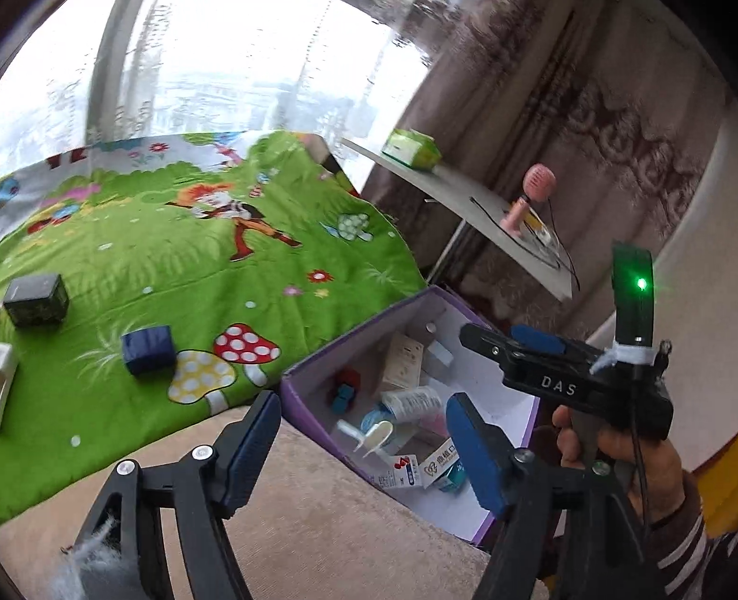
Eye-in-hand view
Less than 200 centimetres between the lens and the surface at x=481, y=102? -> yes
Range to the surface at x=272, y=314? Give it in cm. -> 29.5
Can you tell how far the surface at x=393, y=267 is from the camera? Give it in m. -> 0.448
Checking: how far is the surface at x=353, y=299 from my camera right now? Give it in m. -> 0.359
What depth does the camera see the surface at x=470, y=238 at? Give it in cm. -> 151.1
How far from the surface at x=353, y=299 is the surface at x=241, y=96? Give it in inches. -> 24.0
